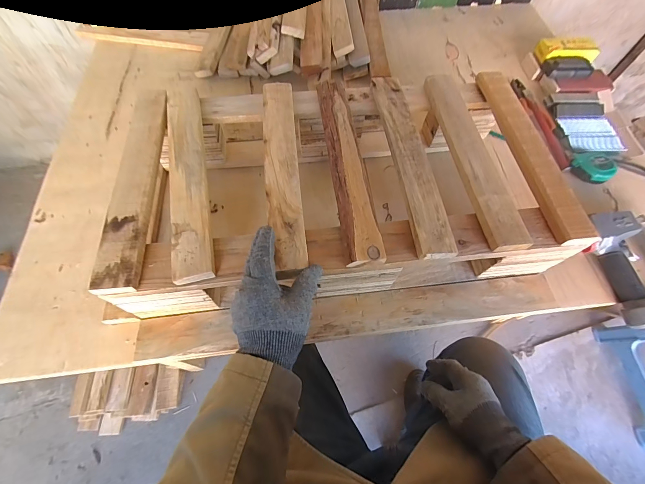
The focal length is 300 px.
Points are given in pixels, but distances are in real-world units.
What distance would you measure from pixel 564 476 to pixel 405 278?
293 millimetres

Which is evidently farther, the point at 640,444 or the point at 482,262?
the point at 640,444

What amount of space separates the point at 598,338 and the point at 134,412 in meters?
1.535

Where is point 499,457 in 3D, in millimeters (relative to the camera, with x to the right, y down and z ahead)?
(233, 283, 400)

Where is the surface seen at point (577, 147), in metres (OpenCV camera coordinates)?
(0.535, -0.199, 0.640)

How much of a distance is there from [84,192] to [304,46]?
1.809 ft

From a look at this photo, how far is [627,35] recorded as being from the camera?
108.1cm

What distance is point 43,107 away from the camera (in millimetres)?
1170

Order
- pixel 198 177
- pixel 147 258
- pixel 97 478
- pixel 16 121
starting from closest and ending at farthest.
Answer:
1. pixel 147 258
2. pixel 198 177
3. pixel 97 478
4. pixel 16 121

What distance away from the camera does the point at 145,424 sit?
0.918 metres

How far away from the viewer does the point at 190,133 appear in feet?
1.555

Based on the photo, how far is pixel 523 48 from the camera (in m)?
0.808

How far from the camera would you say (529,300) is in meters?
0.498

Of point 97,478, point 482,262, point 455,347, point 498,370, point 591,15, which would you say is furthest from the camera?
point 591,15

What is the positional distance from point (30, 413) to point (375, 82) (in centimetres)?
137.5

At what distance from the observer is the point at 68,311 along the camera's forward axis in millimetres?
477

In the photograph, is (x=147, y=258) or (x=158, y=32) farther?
(x=158, y=32)

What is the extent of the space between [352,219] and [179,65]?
68.2 centimetres

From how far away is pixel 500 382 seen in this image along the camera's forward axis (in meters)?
0.540

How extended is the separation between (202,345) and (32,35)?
1194mm

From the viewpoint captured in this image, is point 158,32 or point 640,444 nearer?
point 158,32

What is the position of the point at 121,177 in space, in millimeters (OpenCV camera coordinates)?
(-285, -91, 432)

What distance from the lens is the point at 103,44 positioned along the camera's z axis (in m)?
0.799
